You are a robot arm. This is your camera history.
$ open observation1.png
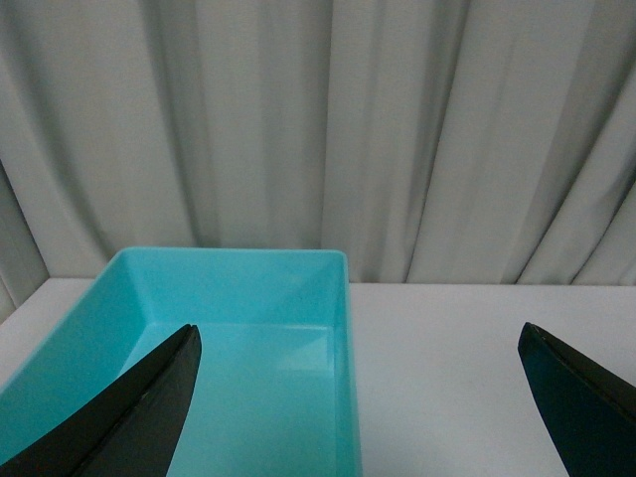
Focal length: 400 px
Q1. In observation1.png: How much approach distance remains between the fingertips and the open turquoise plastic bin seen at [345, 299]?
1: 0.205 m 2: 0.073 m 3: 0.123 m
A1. 1

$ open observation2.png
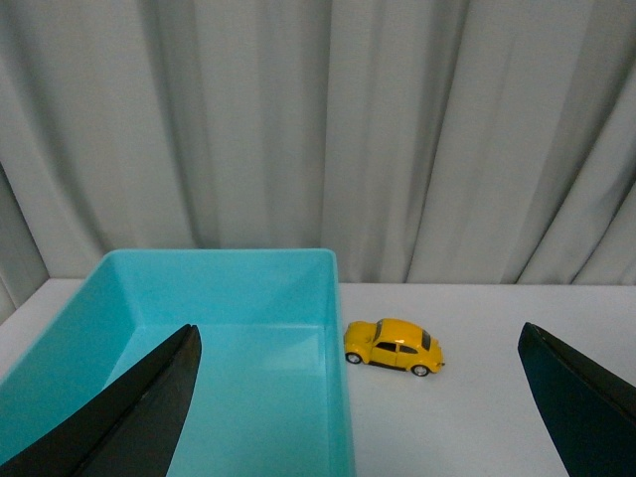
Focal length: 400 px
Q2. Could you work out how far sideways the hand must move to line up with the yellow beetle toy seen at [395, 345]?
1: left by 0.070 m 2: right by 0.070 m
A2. 2

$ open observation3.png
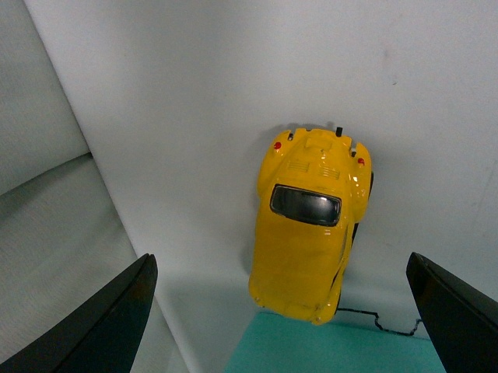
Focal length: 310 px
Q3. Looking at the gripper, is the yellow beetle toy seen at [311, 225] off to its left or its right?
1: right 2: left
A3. 1

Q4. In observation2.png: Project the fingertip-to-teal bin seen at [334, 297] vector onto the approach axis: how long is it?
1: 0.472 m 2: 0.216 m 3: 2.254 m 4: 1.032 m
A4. 2

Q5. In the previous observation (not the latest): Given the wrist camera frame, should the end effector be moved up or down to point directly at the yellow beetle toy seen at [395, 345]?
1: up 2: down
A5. 2

